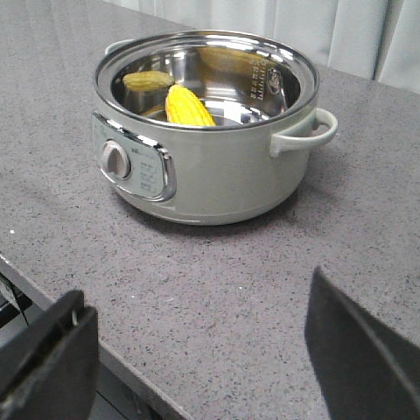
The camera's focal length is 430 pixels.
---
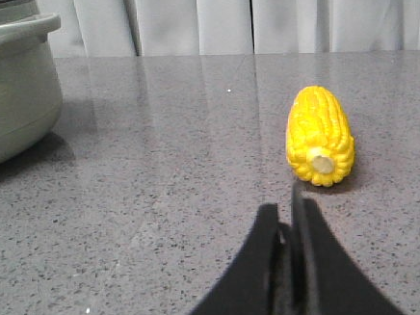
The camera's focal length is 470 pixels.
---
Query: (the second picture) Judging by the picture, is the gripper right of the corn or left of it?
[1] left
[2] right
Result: [1]
